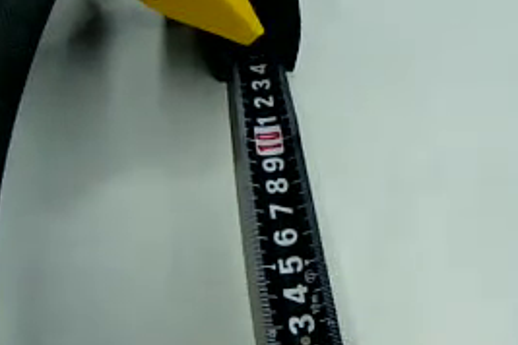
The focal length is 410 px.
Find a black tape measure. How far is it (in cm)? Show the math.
Pixel: (288, 270)
Edge pixels: (246, 245), (317, 231)
Span in the image = sqrt((317 - 246)^2 + (245 - 231)^2) = 72 px
Real span: about 2.4 cm
Distance = focal length * real span / span in the image = 410 * 2.4 / 72 = 13.7 cm
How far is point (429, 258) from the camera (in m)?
0.146
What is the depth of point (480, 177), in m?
0.160
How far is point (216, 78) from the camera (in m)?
0.184
